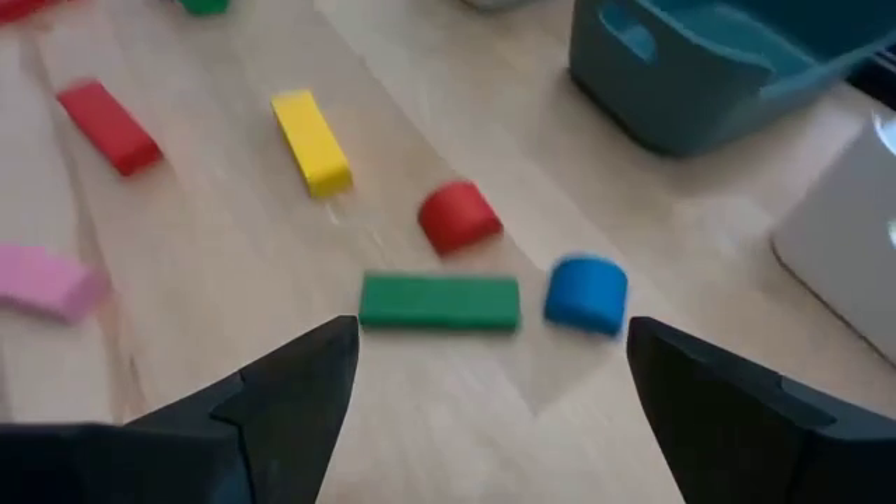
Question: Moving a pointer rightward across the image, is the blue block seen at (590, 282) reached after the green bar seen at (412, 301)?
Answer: yes

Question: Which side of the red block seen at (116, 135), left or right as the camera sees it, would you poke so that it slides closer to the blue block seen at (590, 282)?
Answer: left

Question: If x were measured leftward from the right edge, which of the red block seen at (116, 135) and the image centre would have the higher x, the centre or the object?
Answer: the object

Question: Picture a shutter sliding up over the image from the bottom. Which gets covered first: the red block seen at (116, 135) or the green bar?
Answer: the green bar

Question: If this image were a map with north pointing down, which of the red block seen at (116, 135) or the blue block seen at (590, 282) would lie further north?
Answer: the blue block

